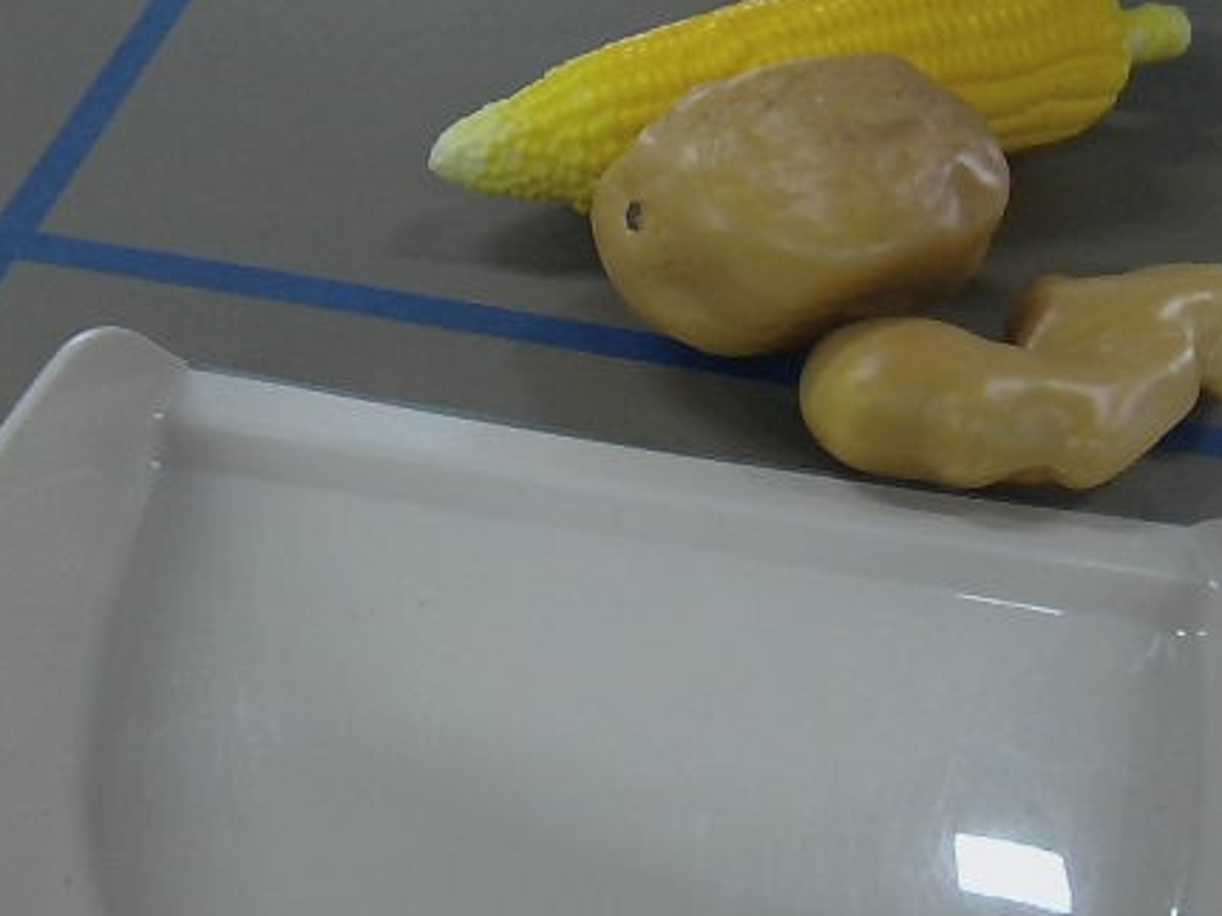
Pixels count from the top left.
Q: If a flashlight at the brown potato were aimed straight at the tan ginger root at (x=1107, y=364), which way across the photo would its beam point, left or right?
A: Right.
Q: After turning the picture upside down, would the corn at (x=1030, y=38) end up nearer the bottom edge than the tan ginger root?
A: Yes.
Q: Viewing this image upside down (turned, not mirrored), which side of the brown potato is the corn on, left or right?
A: Left.
Q: In image coordinates where y increases downward, which object has the bigger y value: the tan ginger root or the corn?
A: The tan ginger root.
Q: Starting at the middle of the photo, does the path to the tan ginger root head away from or towards the right border?
A: Towards.
